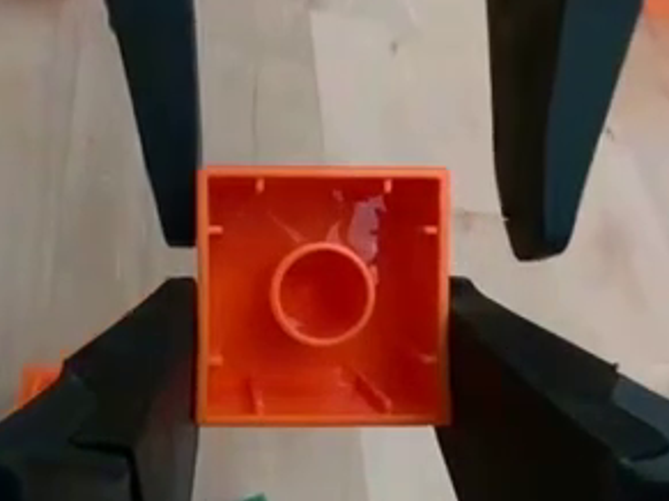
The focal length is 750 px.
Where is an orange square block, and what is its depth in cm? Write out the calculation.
Location: (327, 295)
Edges: (323, 166), (323, 426)
Apparent size = 426 - 166 = 260 px
Real size ≈ 3.2 cm
Depth = focal length × real size / apparent size = 750 × 3.2 / 260 = 9.2 cm
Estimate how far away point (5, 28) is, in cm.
27.7
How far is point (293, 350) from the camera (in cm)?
9.8
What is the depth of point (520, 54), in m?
0.114
